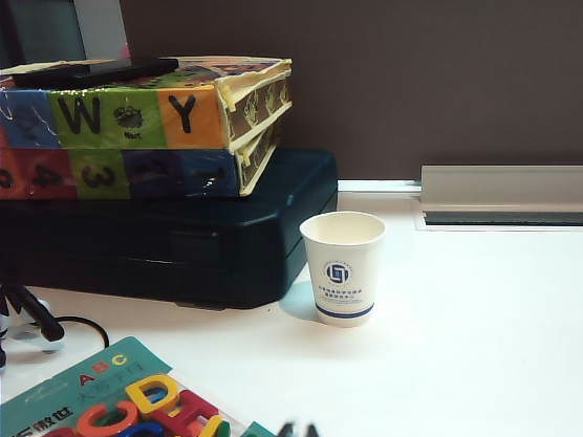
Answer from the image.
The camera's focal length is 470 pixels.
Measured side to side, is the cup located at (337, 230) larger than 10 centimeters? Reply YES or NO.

NO

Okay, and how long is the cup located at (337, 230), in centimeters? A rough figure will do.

10 centimeters

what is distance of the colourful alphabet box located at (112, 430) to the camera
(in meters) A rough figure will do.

0.26 meters

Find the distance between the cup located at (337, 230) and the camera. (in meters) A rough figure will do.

0.43 meters

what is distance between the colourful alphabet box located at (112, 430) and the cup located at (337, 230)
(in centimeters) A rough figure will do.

24 centimeters

